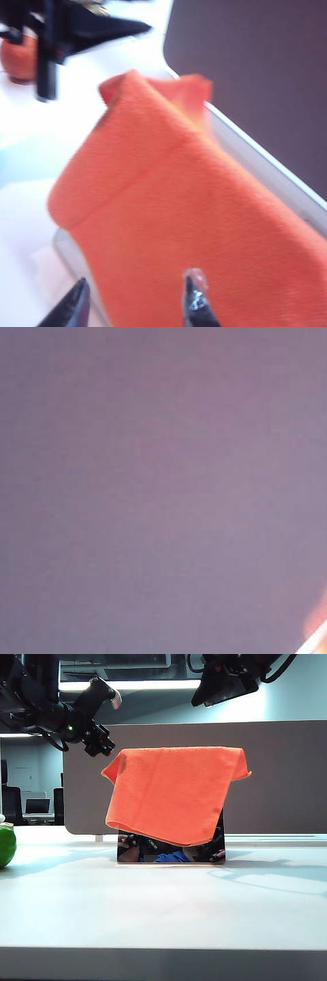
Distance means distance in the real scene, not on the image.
Going straight from the point at (27,637) to the point at (17,366) covers 16.0 centimeters.
Going straight from the point at (215,579) to the point at (42,630) covers 11.5 centimeters.
Going straight from the point at (117,591) to the point at (322,367) covers 20.4 centimeters.
